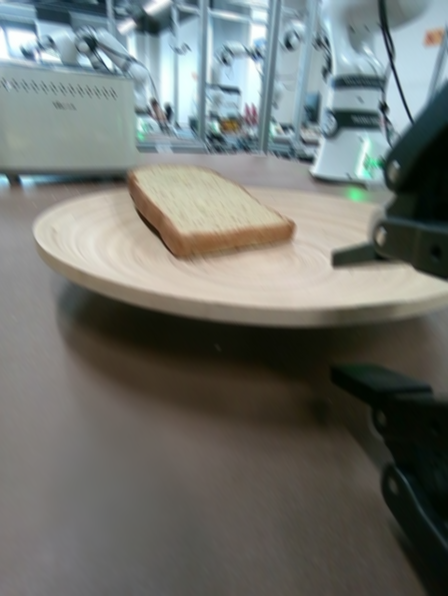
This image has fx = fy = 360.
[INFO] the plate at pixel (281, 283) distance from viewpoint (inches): 9.5
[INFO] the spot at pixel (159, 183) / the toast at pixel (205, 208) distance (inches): 2.4
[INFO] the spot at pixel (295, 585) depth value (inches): 3.8
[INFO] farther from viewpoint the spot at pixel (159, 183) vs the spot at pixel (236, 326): spot at pixel (159, 183)
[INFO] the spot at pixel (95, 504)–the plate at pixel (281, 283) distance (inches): 6.6
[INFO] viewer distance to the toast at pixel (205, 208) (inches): 12.1
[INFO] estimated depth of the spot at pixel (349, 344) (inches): 8.1
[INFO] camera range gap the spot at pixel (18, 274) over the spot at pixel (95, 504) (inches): 6.1
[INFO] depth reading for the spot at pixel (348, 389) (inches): 5.6
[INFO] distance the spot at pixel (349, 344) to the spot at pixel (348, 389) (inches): 2.7
